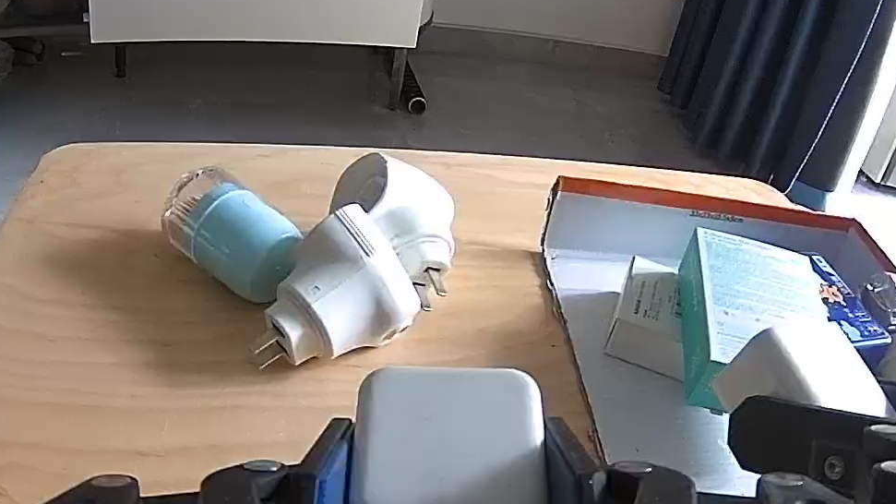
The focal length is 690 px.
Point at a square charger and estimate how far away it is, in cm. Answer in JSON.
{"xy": [450, 451], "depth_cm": 13.0}
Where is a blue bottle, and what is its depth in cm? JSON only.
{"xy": [241, 239], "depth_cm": 30.7}
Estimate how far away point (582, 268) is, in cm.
38.8
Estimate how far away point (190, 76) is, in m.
1.349
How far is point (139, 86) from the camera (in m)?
1.292
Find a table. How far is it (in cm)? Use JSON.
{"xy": [102, 313], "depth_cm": 30.4}
